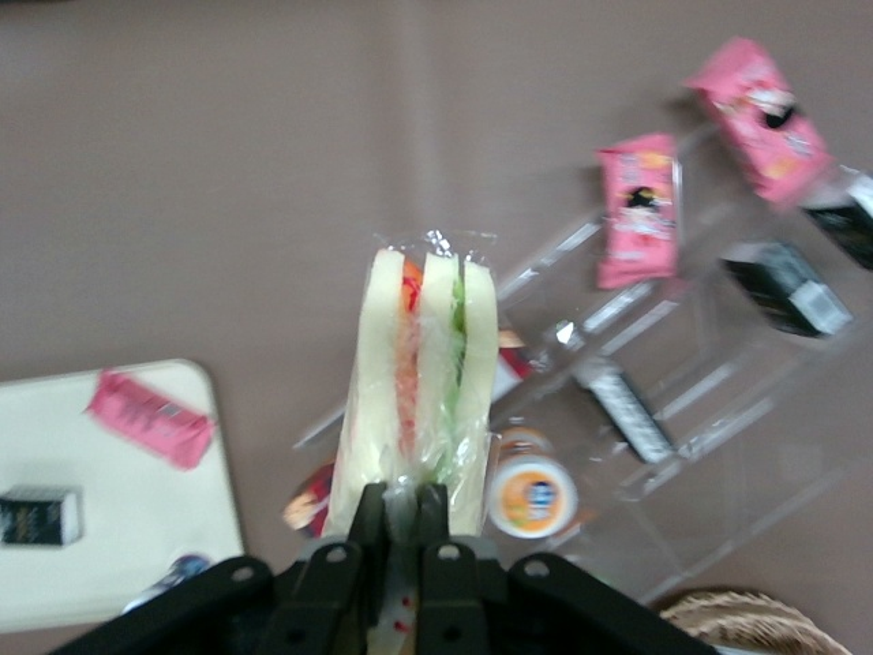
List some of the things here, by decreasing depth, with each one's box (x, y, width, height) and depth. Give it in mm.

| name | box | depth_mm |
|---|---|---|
| white tray | [0, 360, 243, 272] | 560 |
| black box | [0, 486, 82, 60] | 535 |
| pink snack package | [86, 371, 130, 98] | 509 |
| clear plastic tray | [484, 127, 389, 475] | 508 |
| woven basket | [660, 591, 191, 64] | 485 |
| red snack package | [282, 461, 52, 77] | 428 |
| pink snack package | [597, 132, 81, 157] | 426 |
| pink snack package | [685, 38, 148, 171] | 421 |
| black box | [574, 358, 101, 106] | 370 |
| black box | [722, 240, 129, 97] | 357 |
| round container | [488, 428, 90, 111] | 354 |

